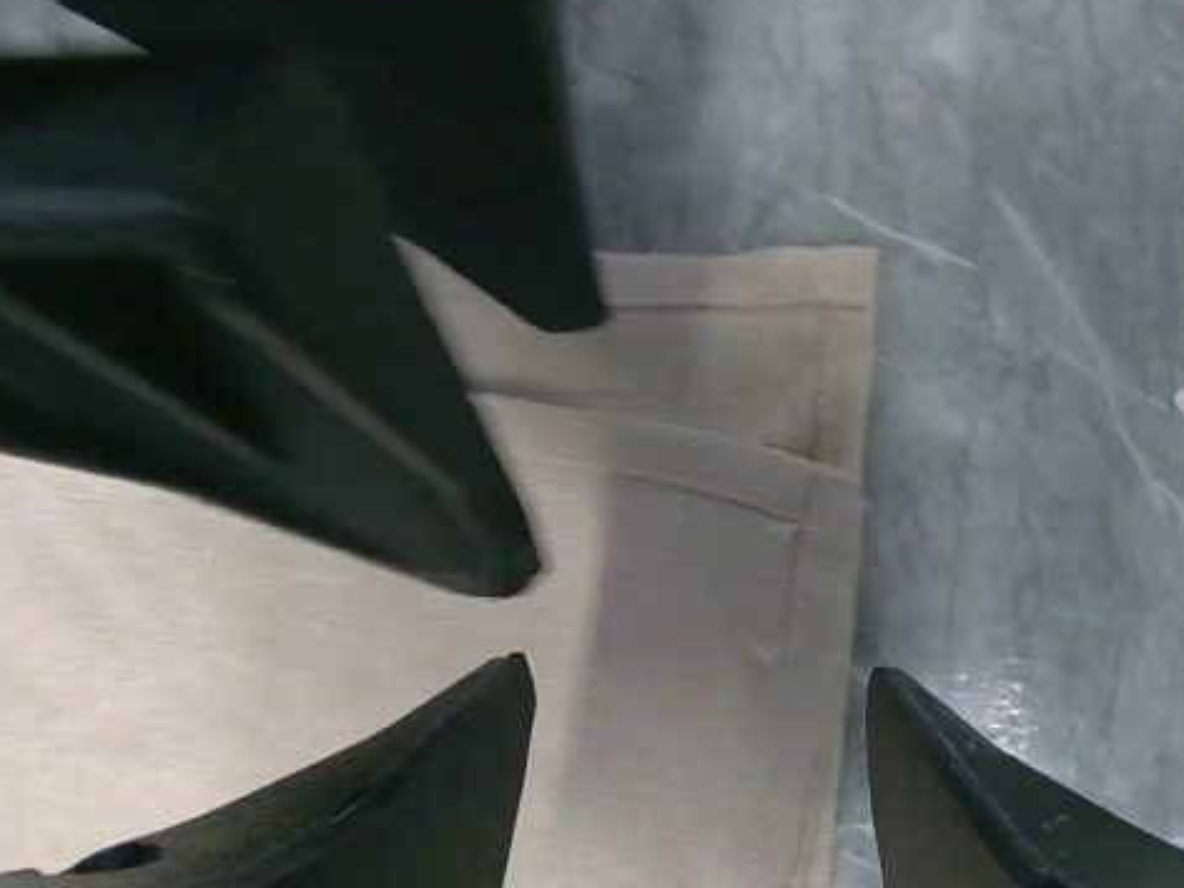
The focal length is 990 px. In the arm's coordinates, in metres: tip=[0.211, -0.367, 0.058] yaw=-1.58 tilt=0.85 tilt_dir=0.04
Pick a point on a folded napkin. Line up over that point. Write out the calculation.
Folded napkin: at (688, 718)
Spot straight below the gripper: (719, 655)
Offset right in the picture ≈ -0.006 m
Offset up in the picture ≈ -0.013 m
Picture right, in the arm's axes = (cos(yaw), sin(yaw)) = (cos(-1.58), sin(-1.58)) = (-0.009, -1.000)
Picture up, in the arm's axes = (-sin(yaw), cos(yaw)) = (1.000, -0.009)
Move = offset right × picture right + offset up × picture up = -0.006 × (-0.009, -1.000) + (-0.013) × (1.000, -0.009) = (-0.013, 0.006) m
Target = tip + move = (0.211, -0.367) + (-0.013, 0.006) = (0.198, -0.361) m
Length of the move = √((-0.013)² + 0.006²) = 0.014 m
Lined up before the move (within 0.02 m)? 0.014 < 0.02, so yes
